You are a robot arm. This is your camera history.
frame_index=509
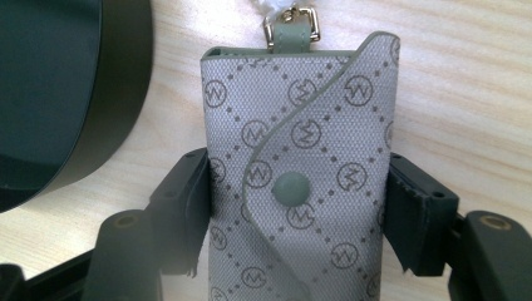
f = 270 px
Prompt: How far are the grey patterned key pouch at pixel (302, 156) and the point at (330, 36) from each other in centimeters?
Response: 5.9 cm

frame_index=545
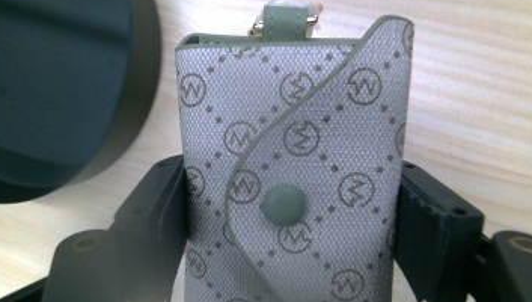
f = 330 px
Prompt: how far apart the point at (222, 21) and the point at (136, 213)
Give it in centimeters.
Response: 11.8 cm

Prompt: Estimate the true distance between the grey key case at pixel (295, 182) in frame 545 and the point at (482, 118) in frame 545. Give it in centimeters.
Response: 12.2 cm

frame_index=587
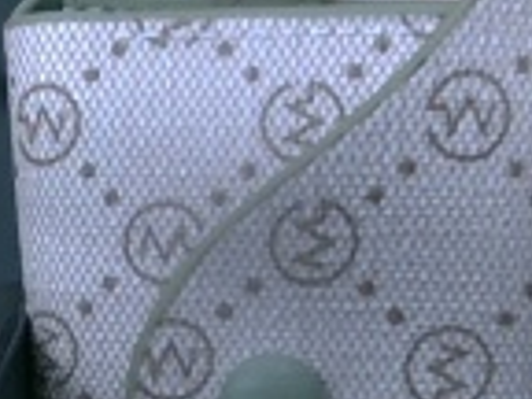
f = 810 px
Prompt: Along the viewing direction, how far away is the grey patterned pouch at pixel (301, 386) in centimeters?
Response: 6.8 cm

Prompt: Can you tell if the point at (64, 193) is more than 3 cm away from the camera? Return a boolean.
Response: true

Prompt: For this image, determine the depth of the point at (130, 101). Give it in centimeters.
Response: 7.1 cm

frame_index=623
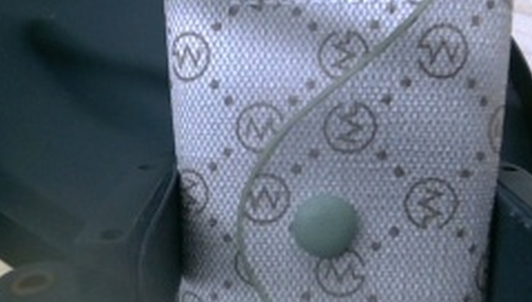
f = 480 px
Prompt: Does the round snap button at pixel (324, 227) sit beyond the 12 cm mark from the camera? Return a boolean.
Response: false

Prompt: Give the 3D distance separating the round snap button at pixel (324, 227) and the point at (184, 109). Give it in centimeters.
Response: 2.8 cm

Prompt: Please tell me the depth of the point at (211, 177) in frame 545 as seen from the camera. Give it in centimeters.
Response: 7.4 cm

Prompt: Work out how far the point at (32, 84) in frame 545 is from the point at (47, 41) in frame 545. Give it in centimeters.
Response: 2.4 cm

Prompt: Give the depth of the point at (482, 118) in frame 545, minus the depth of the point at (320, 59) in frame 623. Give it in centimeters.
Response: 8.0 cm

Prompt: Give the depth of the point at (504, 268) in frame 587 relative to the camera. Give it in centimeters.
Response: 6.9 cm

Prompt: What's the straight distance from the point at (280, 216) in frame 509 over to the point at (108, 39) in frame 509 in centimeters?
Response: 7.5 cm

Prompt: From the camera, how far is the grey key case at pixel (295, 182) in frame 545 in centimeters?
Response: 6.9 cm

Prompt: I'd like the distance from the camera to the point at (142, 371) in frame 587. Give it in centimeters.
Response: 6.9 cm

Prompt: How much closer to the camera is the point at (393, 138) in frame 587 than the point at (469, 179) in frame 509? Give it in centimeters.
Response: 3.9 cm

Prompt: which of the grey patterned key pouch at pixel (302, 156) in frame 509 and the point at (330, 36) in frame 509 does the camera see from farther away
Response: the point at (330, 36) in frame 509

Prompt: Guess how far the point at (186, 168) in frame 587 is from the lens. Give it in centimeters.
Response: 7.1 cm

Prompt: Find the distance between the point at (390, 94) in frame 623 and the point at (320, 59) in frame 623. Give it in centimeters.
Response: 1.1 cm

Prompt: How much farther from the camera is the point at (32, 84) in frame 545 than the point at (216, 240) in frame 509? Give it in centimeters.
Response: 8.7 cm

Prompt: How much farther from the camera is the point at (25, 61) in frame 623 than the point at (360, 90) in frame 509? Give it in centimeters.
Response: 17.6 cm

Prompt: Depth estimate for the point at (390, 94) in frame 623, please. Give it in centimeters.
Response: 6.7 cm

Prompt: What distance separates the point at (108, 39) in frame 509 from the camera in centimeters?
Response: 8.4 cm

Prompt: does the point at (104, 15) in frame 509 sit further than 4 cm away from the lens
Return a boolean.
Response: true

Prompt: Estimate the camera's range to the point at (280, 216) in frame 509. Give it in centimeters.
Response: 7.0 cm

